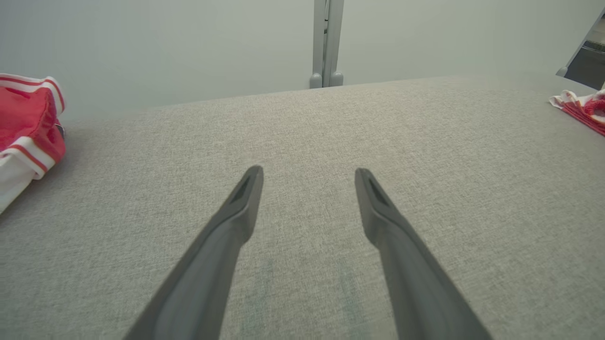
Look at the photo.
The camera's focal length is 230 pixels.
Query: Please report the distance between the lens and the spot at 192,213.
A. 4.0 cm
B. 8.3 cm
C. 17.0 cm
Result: C
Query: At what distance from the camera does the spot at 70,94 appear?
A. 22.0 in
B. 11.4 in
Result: A
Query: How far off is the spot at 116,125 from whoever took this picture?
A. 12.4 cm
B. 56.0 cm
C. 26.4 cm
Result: C
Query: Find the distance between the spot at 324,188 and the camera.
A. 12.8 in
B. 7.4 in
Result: B
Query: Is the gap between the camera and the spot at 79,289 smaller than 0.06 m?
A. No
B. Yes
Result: A
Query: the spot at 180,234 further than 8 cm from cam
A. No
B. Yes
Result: B
